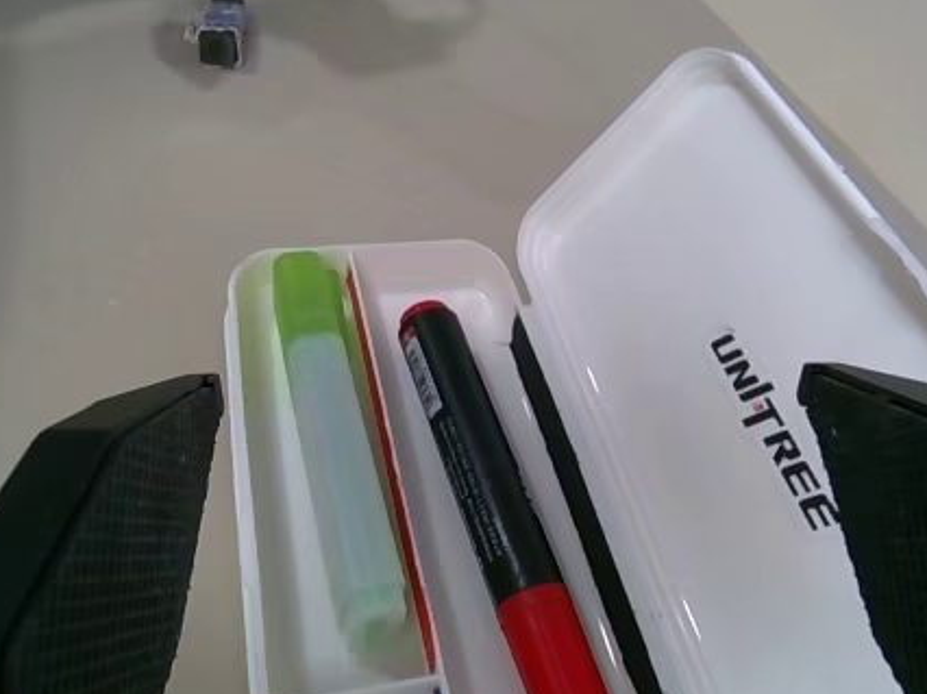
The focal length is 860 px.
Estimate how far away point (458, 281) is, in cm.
29.2
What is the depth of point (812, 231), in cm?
21.2
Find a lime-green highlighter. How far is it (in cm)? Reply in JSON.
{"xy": [310, 301], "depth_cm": 24.7}
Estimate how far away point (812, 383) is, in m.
0.10
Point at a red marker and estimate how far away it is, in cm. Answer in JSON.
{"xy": [536, 612], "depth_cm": 20.0}
